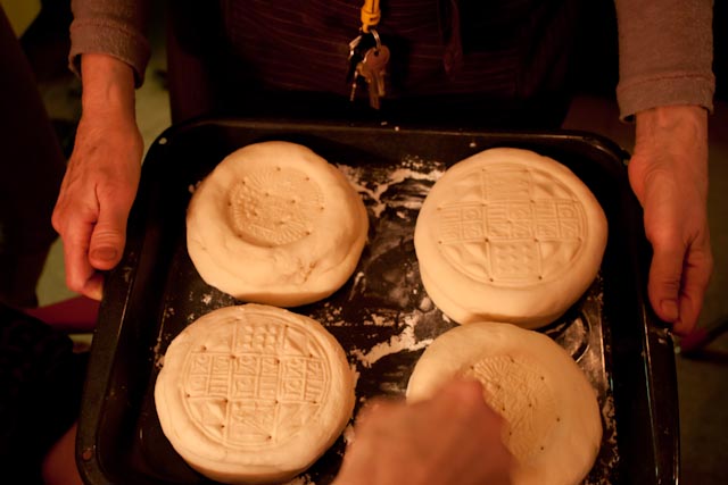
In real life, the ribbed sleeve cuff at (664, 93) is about 79 mm long.
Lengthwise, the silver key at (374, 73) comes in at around 52 mm.
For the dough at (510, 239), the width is 151 mm.
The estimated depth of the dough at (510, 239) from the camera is 835 mm.
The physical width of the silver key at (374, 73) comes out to 23 mm.
